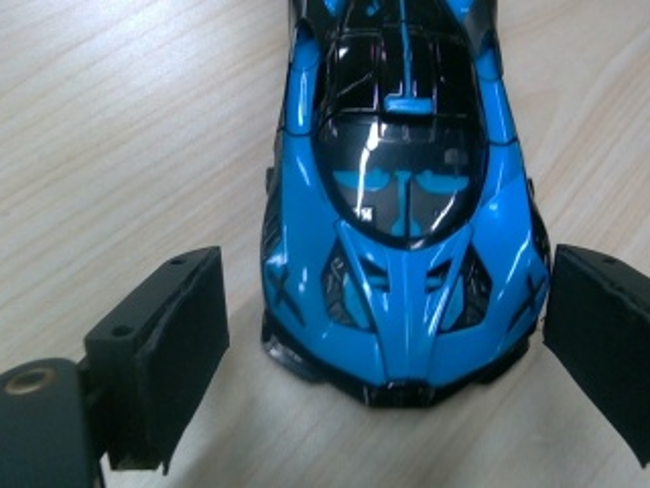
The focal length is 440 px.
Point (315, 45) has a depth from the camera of 12.4cm.
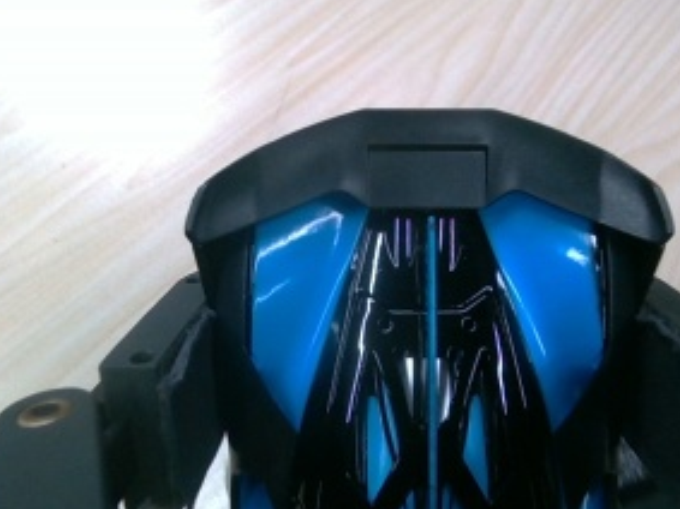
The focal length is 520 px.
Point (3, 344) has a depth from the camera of 19.7cm.
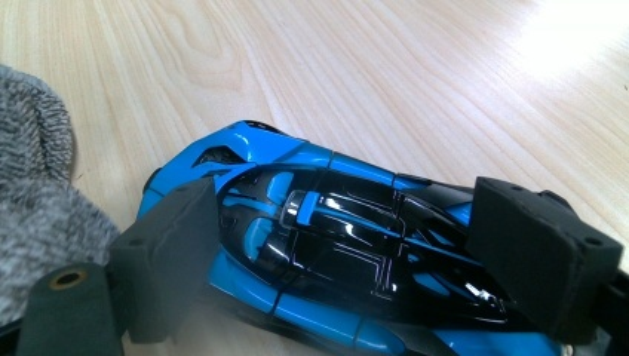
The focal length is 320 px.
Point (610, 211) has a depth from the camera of 14.5cm.
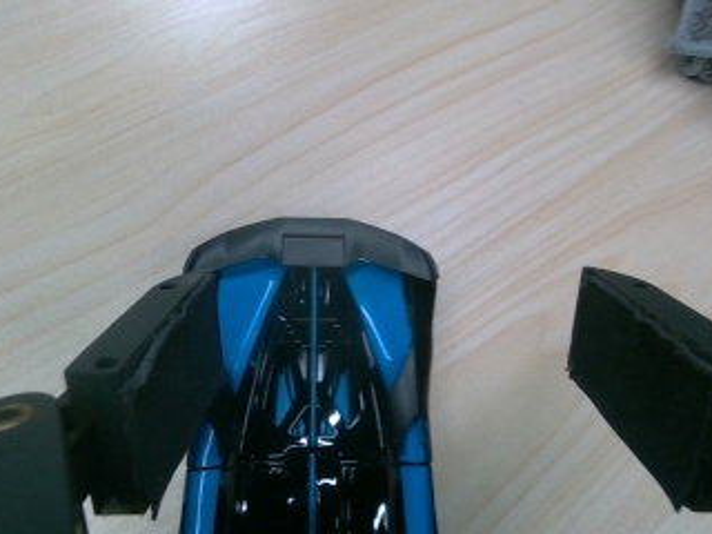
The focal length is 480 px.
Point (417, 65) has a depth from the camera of 20.4cm.
